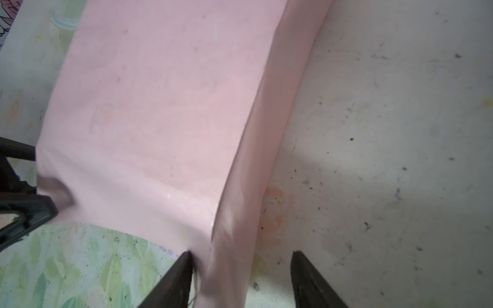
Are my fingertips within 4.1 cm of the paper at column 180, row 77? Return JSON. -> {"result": false}
